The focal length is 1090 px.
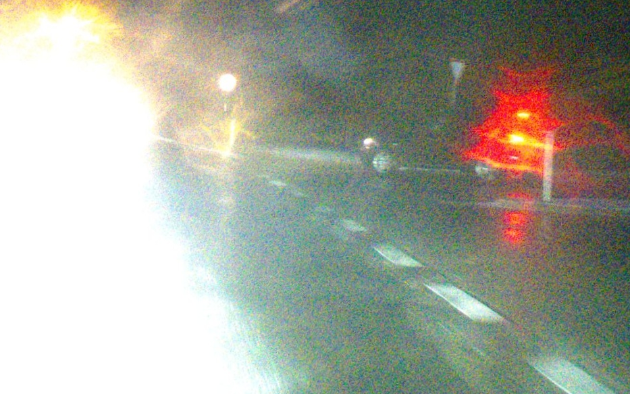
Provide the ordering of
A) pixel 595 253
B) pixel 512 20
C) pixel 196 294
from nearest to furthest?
pixel 196 294, pixel 595 253, pixel 512 20

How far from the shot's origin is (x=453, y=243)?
43.0ft

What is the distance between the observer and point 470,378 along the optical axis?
259 inches

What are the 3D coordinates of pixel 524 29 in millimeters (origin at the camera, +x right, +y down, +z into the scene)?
(6544, -5002, 34304)

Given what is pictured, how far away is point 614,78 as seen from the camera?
3497 centimetres

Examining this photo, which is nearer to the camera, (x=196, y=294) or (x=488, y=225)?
(x=196, y=294)

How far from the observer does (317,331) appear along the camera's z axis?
7796 millimetres

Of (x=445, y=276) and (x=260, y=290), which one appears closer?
(x=260, y=290)

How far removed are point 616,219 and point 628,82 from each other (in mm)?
17800

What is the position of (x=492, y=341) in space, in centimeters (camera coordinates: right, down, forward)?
(120, 93, 757)

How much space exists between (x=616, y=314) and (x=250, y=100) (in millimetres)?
36666

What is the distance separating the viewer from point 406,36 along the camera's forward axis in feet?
103

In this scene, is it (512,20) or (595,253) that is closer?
(595,253)

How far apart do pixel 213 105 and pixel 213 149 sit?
1724 mm

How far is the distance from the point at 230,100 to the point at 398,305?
119 ft

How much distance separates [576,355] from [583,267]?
4833mm

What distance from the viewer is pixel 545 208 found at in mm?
18947

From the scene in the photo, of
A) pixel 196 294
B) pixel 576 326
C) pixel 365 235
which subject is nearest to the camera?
pixel 576 326

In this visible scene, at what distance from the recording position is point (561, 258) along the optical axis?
487 inches

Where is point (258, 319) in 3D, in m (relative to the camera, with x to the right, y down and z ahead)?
(-0.43, 0.88, 8.29)

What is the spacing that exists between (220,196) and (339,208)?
90.0 feet

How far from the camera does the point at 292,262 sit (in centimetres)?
1154

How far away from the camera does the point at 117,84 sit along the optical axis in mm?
68085
